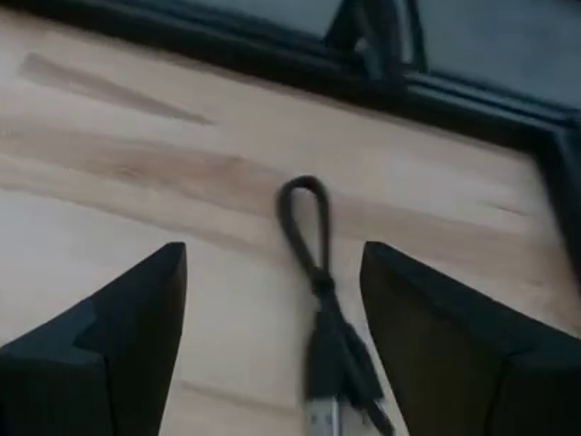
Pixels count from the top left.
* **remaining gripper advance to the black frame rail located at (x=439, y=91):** 186 millimeters
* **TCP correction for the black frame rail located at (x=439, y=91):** right: 116 millimeters / up: 12 millimeters
